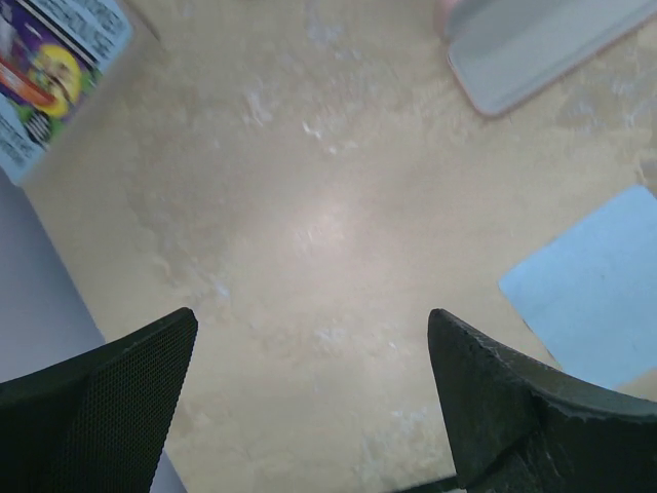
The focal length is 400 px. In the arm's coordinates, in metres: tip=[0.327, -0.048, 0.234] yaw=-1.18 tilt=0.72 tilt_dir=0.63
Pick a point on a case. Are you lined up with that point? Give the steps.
Case: at (511, 46)
Where the gripper would land if lowered vertically: (371, 246)
Error right in the image: about 0.108 m
Error up in the image: about 0.161 m
Image right, in the arm's axes = (cos(yaw), sin(yaw)) = (cos(-1.18), sin(-1.18)) = (0.381, -0.925)
Image up, in the arm's axes = (-sin(yaw), cos(yaw)) = (0.925, 0.381)
Move = error right * image right + error up * image up = 0.108 * (0.381, -0.925) + 0.161 * (0.925, 0.381) = (0.190, -0.039) m
Goal = tip + move = (0.327, -0.048) + (0.190, -0.039) = (0.517, -0.087) m
Distance to move = sqrt(0.190^2 + (-0.039)^2) = 0.194 m
Lined up (within 0.02 m)? 0.194 >= 0.02, so no
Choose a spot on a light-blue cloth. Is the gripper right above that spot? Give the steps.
Light-blue cloth: at (585, 292)
Where the gripper would land if lowered vertically: (371, 246)
Error right in the image: about 0.180 m
Error up in the image: about -0.034 m
Image right, in the arm's axes = (cos(yaw), sin(yaw)) = (cos(-1.18), sin(-1.18)) = (0.381, -0.925)
Image up, in the arm's axes = (-sin(yaw), cos(yaw)) = (0.925, 0.381)
Move = error right * image right + error up * image up = 0.180 * (0.381, -0.925) + (-0.034) * (0.925, 0.381) = (0.037, -0.179) m
Goal = tip + move = (0.327, -0.048) + (0.037, -0.179) = (0.364, -0.227) m
Distance to move = sqrt(0.037^2 + (-0.179)^2) = 0.183 m
Lined up (within 0.02 m)? 0.183 >= 0.02, so no
